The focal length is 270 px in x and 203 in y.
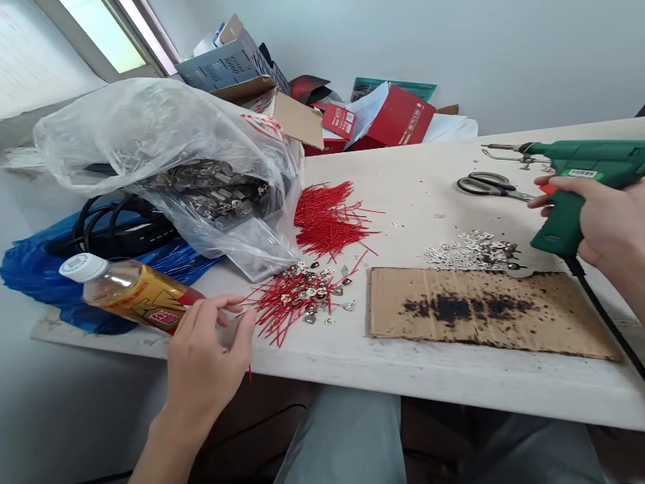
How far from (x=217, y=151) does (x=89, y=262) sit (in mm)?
207

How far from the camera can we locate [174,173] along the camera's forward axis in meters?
0.376

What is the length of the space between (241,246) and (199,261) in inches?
3.92

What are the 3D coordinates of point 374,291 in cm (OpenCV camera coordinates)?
(6.3, 8.0, 34.3)

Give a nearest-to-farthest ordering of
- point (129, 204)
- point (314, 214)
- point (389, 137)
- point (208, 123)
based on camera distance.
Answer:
point (208, 123) < point (129, 204) < point (314, 214) < point (389, 137)

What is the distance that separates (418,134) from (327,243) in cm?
90.5

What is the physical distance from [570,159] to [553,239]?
0.115 m

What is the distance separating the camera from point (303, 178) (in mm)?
576

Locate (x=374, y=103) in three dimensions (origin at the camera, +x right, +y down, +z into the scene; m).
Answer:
(0.204, -0.733, 1.034)

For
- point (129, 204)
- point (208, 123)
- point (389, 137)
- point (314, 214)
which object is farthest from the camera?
point (389, 137)

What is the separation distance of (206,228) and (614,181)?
1.456ft

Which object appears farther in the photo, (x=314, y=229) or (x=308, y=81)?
(x=308, y=81)

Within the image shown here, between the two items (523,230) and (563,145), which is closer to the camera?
(563,145)

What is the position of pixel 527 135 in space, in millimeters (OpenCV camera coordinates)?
(443, -308, 602)

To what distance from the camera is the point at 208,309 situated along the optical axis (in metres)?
0.263

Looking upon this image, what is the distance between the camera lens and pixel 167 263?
35.9cm

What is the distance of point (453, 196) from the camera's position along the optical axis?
45.4 cm

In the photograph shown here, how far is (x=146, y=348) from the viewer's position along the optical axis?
1.161ft

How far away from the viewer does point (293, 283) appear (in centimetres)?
36.7

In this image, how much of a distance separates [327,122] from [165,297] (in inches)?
37.24

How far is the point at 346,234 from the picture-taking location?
0.423 m

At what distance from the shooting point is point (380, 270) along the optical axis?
1.179ft

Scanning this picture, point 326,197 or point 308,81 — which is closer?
point 326,197
